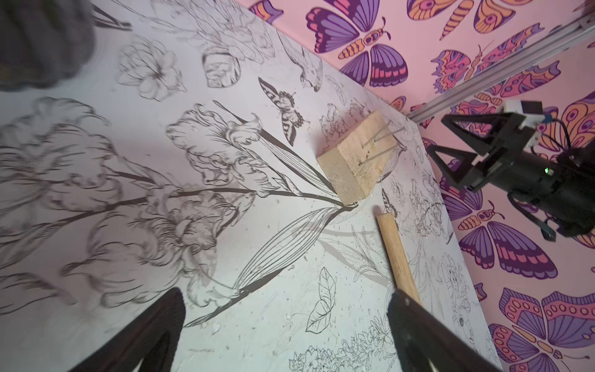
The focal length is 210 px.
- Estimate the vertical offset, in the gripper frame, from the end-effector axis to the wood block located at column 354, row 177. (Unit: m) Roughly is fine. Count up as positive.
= -0.04
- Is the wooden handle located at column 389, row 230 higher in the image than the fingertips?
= yes
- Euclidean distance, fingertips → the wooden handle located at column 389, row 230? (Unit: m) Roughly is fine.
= 0.30
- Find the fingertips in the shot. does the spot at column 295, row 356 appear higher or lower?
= lower
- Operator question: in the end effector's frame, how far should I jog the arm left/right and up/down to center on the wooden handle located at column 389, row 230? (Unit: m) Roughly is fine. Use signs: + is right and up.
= (0.17, -0.13)
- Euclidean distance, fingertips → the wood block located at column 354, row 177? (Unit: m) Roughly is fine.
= 0.22
